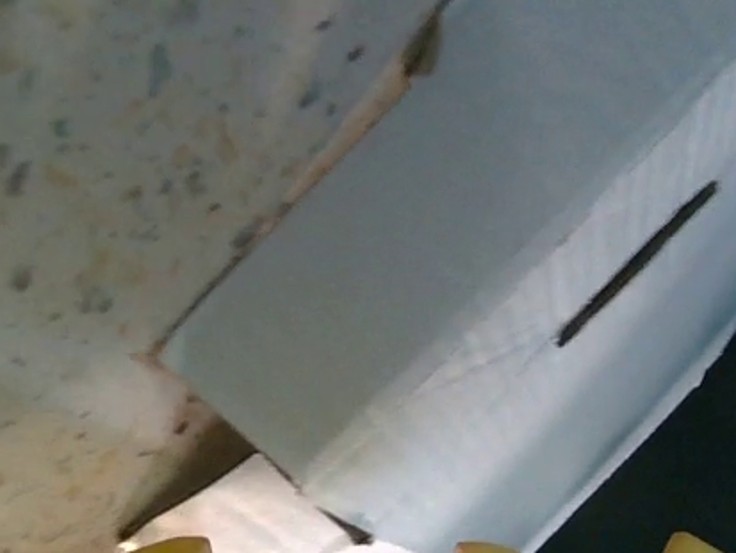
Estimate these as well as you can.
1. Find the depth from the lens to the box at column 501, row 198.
8.9 centimeters
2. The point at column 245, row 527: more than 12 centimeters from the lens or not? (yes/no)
no
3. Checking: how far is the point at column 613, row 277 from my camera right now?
12.3 centimeters
